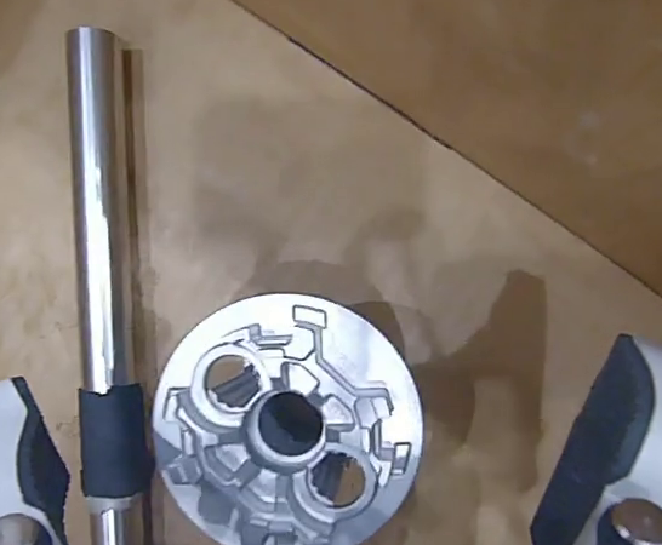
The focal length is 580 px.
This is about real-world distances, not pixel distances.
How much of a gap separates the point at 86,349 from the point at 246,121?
0.282 feet

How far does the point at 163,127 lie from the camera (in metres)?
0.193

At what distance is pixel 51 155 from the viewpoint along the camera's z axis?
19.4 cm

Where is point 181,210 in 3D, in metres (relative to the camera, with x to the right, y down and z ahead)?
(-0.049, -0.017, 0.192)

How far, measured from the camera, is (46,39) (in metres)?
0.194

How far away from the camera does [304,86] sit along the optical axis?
0.192 m

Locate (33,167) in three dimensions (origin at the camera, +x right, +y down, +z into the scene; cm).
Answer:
(-9.8, -3.2, 19.4)

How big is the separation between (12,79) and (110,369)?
0.101 m

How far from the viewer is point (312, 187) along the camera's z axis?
19.1 cm

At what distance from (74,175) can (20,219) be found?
1.25 inches

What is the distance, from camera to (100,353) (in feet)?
0.574

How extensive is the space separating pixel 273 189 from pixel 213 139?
0.025 metres

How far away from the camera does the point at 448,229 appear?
190 mm

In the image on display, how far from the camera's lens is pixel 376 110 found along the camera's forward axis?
19.1cm
